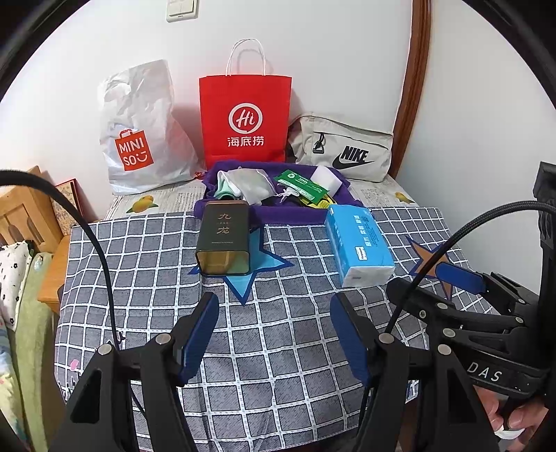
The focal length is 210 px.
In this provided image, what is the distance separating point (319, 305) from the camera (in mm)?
302

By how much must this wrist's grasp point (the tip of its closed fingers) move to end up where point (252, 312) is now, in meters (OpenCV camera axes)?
(-0.031, 0.065, 0.159)

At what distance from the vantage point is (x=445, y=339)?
66 mm

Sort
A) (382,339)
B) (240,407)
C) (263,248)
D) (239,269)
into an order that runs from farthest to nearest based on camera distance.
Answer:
1. (263,248)
2. (239,269)
3. (240,407)
4. (382,339)

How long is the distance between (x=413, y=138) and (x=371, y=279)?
0.688 m

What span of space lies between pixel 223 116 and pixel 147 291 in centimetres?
43.2

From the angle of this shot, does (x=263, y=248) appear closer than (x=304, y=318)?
No

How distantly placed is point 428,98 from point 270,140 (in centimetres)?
63.1

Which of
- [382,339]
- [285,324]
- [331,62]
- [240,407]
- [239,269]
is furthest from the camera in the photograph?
[331,62]

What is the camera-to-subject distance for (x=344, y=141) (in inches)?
21.25

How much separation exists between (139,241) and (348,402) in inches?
17.37

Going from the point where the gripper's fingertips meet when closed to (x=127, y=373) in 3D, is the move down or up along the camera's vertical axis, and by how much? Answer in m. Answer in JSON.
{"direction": "down", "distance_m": 0.020}

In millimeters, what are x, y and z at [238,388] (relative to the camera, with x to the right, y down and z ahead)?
(-44, 178, 212)

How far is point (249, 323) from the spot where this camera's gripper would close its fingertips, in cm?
17.1

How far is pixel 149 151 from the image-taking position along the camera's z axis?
1.278 feet

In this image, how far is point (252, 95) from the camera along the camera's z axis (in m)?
0.429

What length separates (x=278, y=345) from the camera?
10.29 inches

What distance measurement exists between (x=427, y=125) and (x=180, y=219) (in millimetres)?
860

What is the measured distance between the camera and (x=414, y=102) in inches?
21.72

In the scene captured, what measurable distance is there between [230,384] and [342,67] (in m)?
0.838

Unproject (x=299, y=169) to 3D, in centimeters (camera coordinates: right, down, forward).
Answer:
(6.9, -19.7, 55.8)

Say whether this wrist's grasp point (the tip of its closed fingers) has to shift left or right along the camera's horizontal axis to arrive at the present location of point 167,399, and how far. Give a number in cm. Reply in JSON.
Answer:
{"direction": "left", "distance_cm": 3.3}

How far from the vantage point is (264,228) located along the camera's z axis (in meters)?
0.413

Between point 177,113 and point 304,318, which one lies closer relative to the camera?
point 304,318

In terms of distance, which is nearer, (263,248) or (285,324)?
(285,324)

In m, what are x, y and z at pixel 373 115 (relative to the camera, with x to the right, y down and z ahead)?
(0.371, -0.473, 0.640)

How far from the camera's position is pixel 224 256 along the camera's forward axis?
0.302 metres
